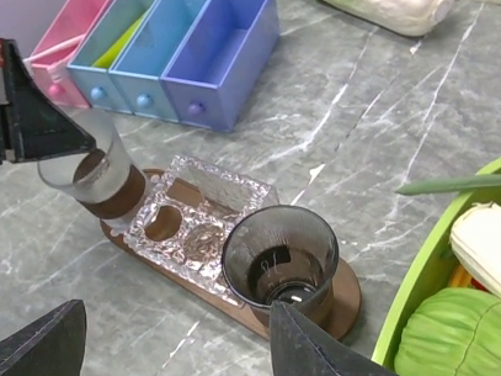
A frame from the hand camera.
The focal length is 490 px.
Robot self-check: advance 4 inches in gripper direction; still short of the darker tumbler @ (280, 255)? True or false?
true
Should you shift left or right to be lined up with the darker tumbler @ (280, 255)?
right
